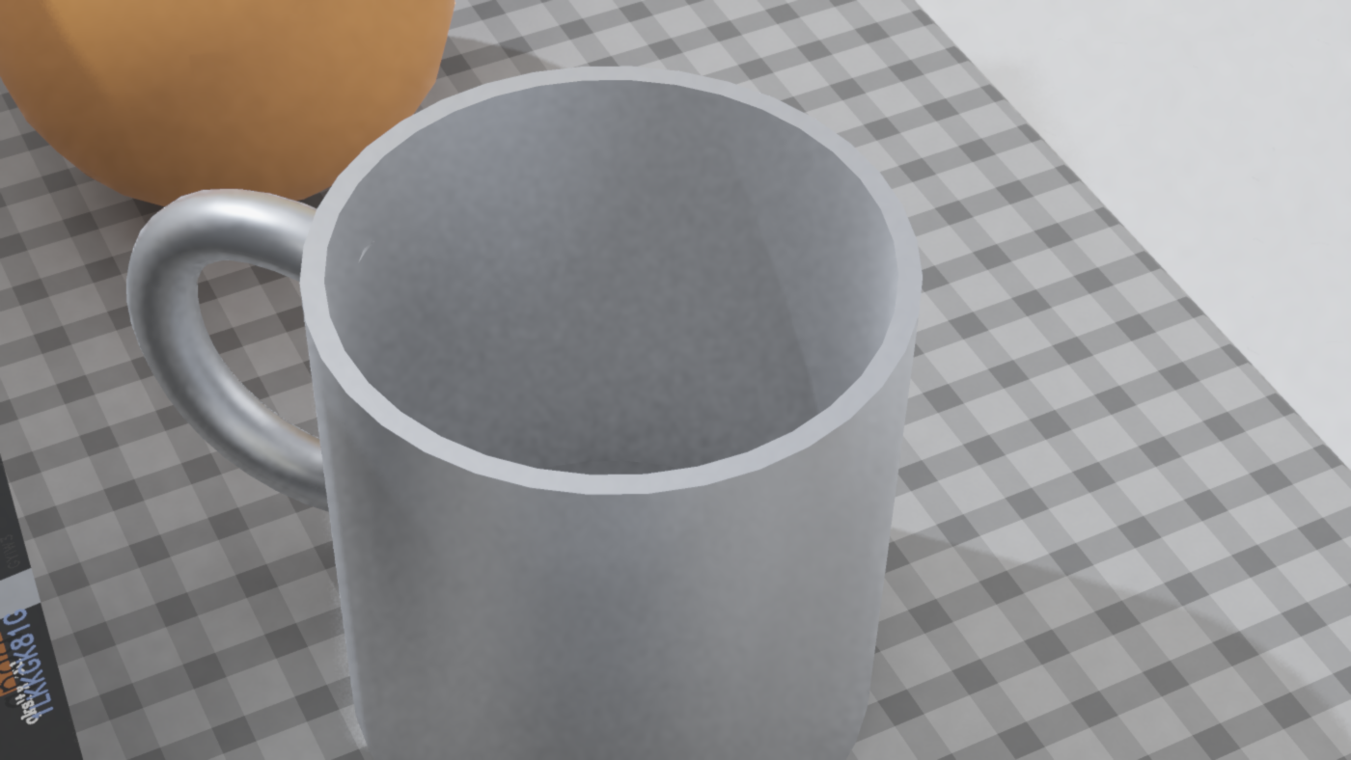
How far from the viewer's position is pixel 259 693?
0.356 metres

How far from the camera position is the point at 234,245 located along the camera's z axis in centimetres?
32.4

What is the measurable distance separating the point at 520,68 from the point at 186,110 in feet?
0.299

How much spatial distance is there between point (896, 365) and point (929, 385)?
112 millimetres

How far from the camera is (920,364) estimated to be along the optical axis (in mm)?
406

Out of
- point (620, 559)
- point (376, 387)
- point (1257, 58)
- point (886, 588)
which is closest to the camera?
point (620, 559)

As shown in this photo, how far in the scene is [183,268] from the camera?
1.092 ft

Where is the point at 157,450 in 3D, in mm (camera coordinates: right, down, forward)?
(-84, 11, 389)

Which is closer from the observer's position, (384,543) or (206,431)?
(384,543)

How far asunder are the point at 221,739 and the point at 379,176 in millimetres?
90

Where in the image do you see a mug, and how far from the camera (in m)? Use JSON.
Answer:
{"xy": [585, 351], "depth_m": 0.366}

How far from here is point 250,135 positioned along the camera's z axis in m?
0.389

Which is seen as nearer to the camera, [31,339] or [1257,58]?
[31,339]

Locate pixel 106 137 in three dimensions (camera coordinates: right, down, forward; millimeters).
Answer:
(-92, -39, 391)

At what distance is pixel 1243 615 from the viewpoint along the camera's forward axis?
37.0cm

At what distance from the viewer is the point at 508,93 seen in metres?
0.326

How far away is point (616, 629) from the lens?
0.295 meters

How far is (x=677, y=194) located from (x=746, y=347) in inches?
1.13
